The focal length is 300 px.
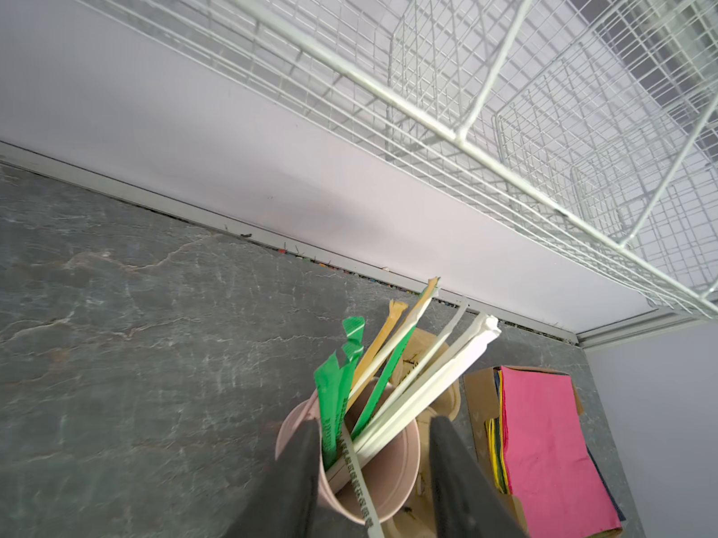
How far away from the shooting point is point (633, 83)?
0.240 m

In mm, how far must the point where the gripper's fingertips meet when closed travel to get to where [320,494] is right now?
172

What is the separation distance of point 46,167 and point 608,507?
809 millimetres

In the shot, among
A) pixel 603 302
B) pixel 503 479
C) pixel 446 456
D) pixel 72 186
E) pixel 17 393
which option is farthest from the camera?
pixel 603 302

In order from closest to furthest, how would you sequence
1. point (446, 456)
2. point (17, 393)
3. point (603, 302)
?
1. point (446, 456)
2. point (17, 393)
3. point (603, 302)

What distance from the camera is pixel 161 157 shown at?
1.096ft

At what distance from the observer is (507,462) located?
38.4 cm

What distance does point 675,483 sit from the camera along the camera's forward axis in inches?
21.76

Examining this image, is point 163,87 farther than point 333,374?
Yes

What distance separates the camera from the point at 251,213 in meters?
0.404

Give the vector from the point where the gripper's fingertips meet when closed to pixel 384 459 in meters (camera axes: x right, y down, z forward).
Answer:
(0.021, 0.114, 0.185)

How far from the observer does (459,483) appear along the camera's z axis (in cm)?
6.6

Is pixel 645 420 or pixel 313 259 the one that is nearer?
pixel 313 259

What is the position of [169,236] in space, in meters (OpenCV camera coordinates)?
(-0.211, -0.035, 0.346)

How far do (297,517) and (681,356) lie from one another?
84.7 cm

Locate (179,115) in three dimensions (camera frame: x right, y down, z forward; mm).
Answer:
(-172, -138, 295)

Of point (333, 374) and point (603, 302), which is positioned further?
point (603, 302)

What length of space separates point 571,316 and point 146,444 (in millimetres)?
763

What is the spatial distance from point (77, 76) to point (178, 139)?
81 millimetres

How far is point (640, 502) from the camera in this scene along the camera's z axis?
0.589 meters

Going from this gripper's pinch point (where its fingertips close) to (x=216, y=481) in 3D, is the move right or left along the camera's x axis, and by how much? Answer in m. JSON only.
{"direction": "left", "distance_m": 0.130}

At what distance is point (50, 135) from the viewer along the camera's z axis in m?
0.314

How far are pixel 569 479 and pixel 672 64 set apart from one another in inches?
18.79

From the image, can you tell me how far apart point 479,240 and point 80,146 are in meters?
0.493

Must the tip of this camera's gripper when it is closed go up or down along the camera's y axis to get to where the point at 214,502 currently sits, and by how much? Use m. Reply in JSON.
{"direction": "down", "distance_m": 0.141}

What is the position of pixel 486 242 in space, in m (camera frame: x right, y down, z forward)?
(0.193, -0.038, 0.449)

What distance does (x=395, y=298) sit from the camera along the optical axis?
46.5 cm
